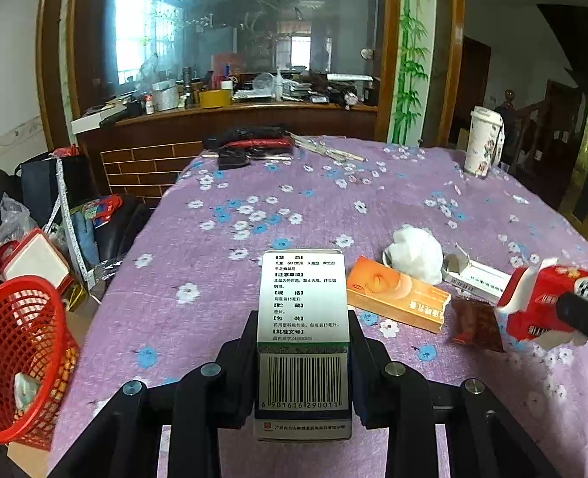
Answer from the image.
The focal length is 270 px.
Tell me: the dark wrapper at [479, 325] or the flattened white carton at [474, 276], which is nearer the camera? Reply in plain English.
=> Measured from the camera, the closer of the dark wrapper at [479, 325] and the flattened white carton at [474, 276] is the dark wrapper.
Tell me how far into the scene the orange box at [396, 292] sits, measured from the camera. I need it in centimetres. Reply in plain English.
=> In this image, the depth of the orange box at [396, 292] is roughly 23.1cm.
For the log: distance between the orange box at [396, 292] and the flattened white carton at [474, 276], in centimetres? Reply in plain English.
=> In the real scene, the orange box at [396, 292] and the flattened white carton at [474, 276] are separated by 12.1cm, point to point.
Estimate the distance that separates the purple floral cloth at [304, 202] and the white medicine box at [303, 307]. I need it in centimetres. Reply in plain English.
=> The distance from the purple floral cloth at [304, 202] to the white medicine box at [303, 307] is 32.1cm.
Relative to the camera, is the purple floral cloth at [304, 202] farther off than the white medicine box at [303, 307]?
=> yes
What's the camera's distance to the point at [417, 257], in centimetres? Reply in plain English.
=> The point at [417, 257] appears at a camera distance of 24.7cm.
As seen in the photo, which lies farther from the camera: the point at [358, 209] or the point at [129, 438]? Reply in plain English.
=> Of the pair the point at [358, 209] and the point at [129, 438], the one farther out is the point at [358, 209].
